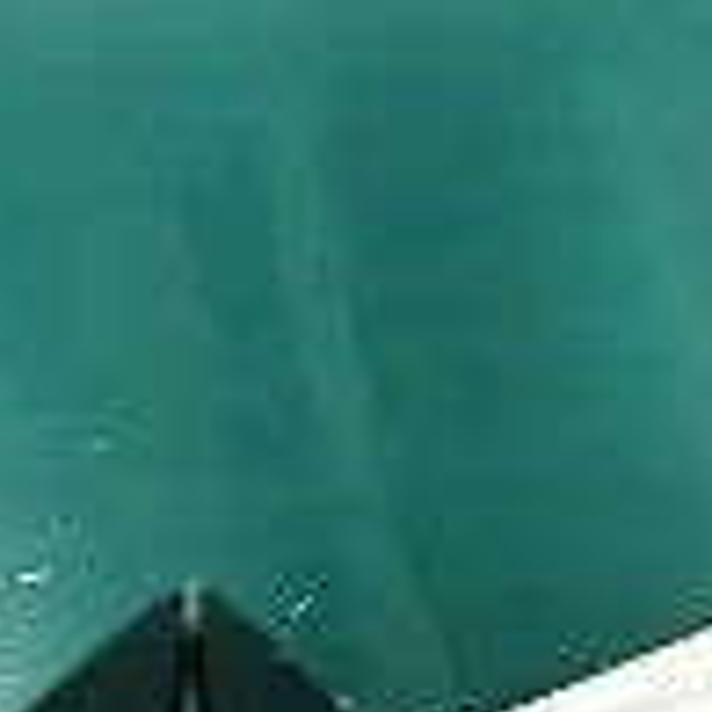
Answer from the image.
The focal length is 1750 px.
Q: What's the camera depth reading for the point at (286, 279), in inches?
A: about 21.0 inches
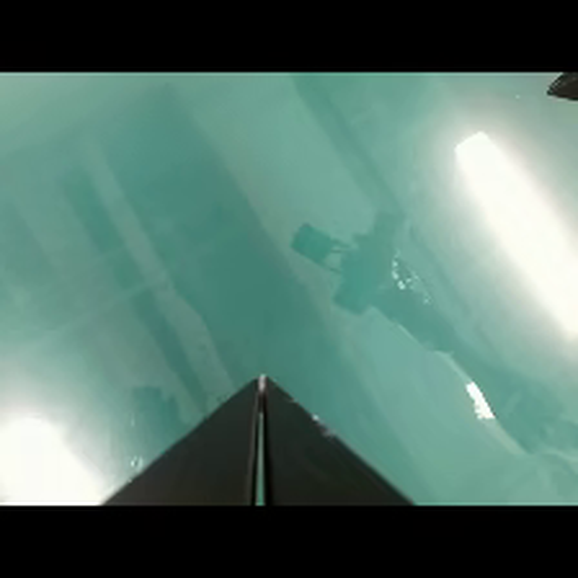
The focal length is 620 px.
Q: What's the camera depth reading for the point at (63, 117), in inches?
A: about 19.3 inches
